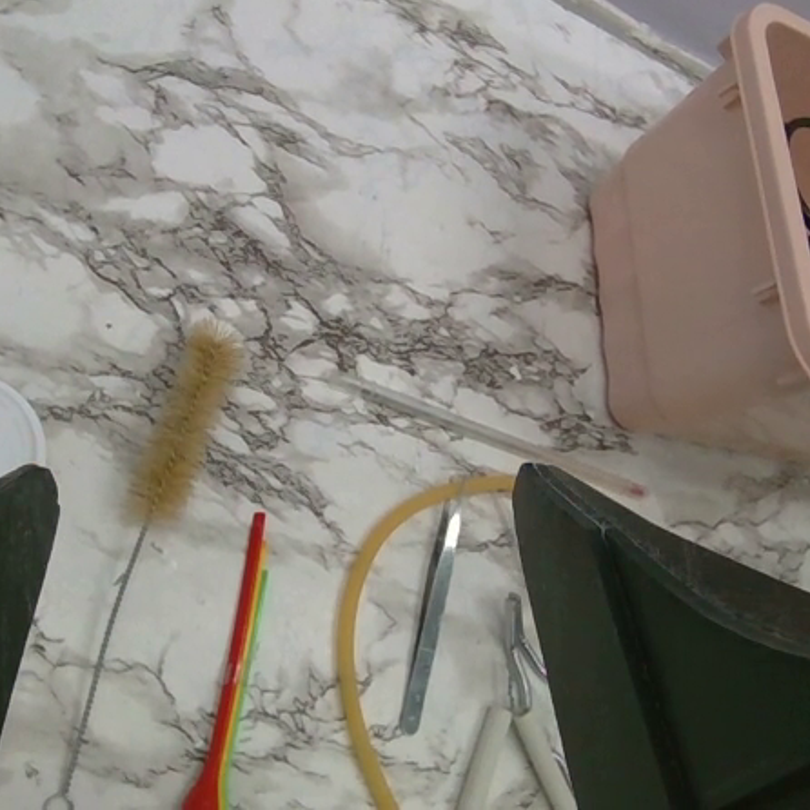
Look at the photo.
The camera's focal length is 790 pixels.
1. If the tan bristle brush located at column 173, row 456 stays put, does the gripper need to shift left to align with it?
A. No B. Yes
B
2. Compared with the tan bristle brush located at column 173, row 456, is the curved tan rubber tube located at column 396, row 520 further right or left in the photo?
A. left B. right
B
